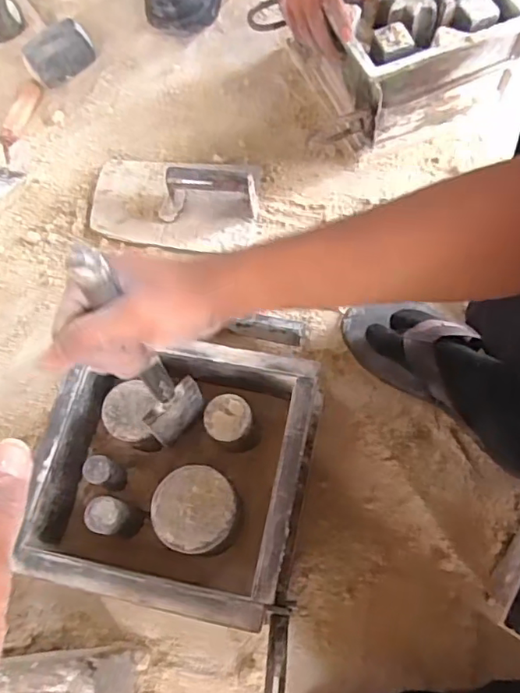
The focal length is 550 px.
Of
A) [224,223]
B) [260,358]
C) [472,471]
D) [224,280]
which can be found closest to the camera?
[224,280]

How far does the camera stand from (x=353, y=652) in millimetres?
539

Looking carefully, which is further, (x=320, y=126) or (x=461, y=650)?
(x=320, y=126)

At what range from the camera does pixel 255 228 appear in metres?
0.722

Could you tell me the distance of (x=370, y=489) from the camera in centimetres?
59.7

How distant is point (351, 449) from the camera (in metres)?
0.608

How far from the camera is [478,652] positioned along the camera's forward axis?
525 millimetres

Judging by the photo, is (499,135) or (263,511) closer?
(263,511)

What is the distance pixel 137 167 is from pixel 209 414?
422 mm

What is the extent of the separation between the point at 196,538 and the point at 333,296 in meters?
0.252

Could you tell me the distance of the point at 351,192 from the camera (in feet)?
2.432

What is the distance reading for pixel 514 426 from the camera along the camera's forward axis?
527 mm

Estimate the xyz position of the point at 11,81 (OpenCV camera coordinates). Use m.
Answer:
(-0.396, -0.422, 0.895)

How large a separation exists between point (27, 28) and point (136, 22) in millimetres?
170

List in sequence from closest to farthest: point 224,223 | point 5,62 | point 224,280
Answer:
point 224,280
point 224,223
point 5,62

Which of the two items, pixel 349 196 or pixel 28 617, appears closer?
pixel 28 617

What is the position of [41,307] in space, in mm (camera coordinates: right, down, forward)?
(-277, -49, 705)

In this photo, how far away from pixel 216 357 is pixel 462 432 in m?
0.292

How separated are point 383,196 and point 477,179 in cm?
41.8

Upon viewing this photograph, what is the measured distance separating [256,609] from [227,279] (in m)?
0.280

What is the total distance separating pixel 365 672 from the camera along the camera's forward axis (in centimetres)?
53.2

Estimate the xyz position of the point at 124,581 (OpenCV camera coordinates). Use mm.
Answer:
(-114, 197, 458)

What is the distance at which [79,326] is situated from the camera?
0.295 meters
